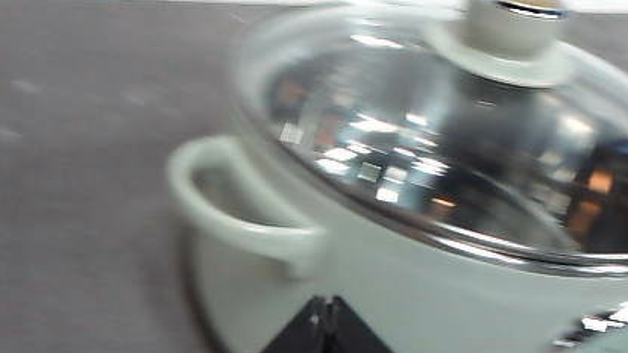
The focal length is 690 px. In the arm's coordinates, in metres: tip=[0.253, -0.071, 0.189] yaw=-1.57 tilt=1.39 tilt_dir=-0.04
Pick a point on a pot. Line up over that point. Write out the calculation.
Pot: at (477, 237)
Where the gripper would land: below the picture
Offset right in the picture ~ 0.062 m
Offset up in the picture ~ 0.096 m
Picture right, in the arm's axes = (cos(yaw), sin(yaw)) = (cos(-1.57), sin(-1.57)) = (0.001, -1.000)
Picture up, in the arm's axes = (-sin(yaw), cos(yaw)) = (1.000, 0.001)
Move = offset right * picture right + offset up * picture up = 0.062 * (0.001, -1.000) + 0.096 * (1.000, 0.001) = (0.096, -0.062) m
New position = tip + move = (0.253, -0.071) + (0.096, -0.062) = (0.349, -0.133) m
Distance to move = sqrt(0.096**2 + (-0.062)**2) = 0.114 m
Lined up before moving (within 0.02 m)? 0.114 >= 0.02, so no
